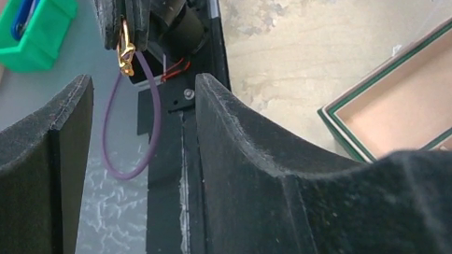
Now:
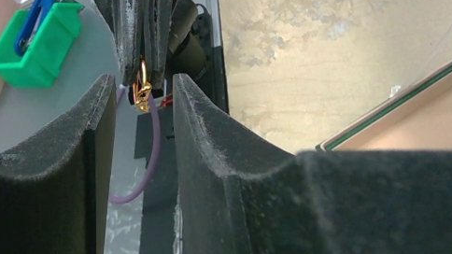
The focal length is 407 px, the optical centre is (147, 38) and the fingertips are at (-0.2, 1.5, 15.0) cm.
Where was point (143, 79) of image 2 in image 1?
[126, 40]
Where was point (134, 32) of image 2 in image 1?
out of view
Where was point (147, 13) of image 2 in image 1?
out of view
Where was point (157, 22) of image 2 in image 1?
out of view
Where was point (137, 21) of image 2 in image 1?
out of view
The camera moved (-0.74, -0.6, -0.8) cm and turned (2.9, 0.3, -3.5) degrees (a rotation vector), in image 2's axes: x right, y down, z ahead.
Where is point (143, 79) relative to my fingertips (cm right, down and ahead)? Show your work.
Same point in image 1: (126, 40)
Lens distortion: small
Without the rotation = (126, 40) rotated by (-2.9, -0.3, 3.5) degrees = (123, 59)
Shift in x = 123 - 143 = -20 px
Pixels from centre = 123 - 147 = -24 px
Depth = (focal length * move right - pixels from centre * move ahead) / shift = (407 * (-0.74) - (-24) * (-0.8)) / (-20) = (-301.18 - 19.2) / (-20) = -320.38 / (-20) = 16.0 cm
Right of the camera = (x - centre x) * depth / focal length = (143 - 147) * 16.0 / 407 = -0.2 cm
Down from the camera = (y - centre y) * depth / focal length = (79 - 38) * 16.0 / 407 = 1.6 cm
From the fingertips = (right, down, depth) - fingertips = (-0.2, 1.6, 16.0) - (-0.2, 1.5, 15.0) = (0.0, 0.1, 1.0) cm
Between the fingers? maybe
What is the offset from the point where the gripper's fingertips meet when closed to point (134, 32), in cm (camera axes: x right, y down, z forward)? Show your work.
Same point in image 1: out of view, so can't triangulate
Depth: about 15.3 cm
Right of the camera = (x - centre x) * depth / focal length = (134 - 147) * 15.3 / 407 = -0.5 cm
Down from the camera = (y - centre y) * depth / focal length = (32 - 38) * 15.3 / 407 = -0.2 cm
From the fingertips = (right, down, depth) - fingertips = (-0.5, -0.2, 15.3) - (-0.2, 1.5, 15.0) = (-0.3, -1.7, 0.3) cm
Between the fingers? no
